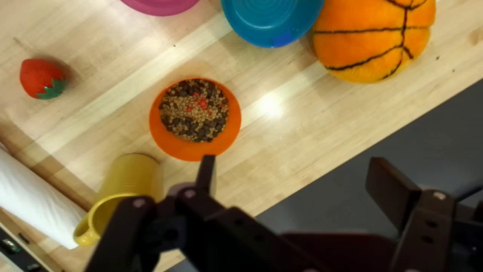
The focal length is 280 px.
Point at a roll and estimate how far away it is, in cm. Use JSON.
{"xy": [30, 200], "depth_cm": 37.0}
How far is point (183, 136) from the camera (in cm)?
40.4
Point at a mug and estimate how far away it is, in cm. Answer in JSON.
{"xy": [132, 175], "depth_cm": 36.9}
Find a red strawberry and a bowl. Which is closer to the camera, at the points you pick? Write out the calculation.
Red strawberry: at (42, 79), depth ≈ 30.8 cm
Bowl: at (185, 149), depth ≈ 40.0 cm
Depths: 30.8 < 40.0
Closer: red strawberry
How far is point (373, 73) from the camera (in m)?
0.319
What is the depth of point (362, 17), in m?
0.290
